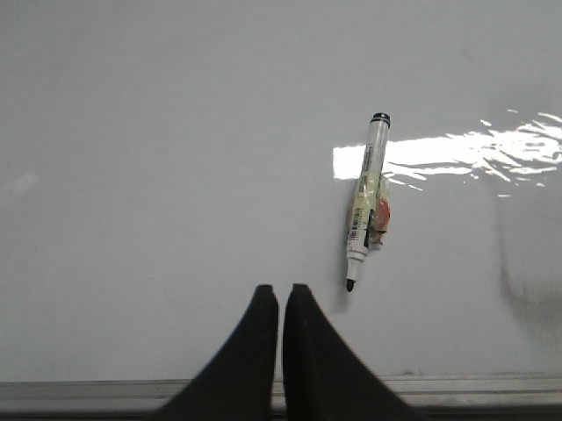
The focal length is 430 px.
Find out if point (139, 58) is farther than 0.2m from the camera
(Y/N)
Y
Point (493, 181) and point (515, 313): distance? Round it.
10cm
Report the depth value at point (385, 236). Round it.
32cm
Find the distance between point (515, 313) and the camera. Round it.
29cm
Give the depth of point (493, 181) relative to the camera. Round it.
33cm
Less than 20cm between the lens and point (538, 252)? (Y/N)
N
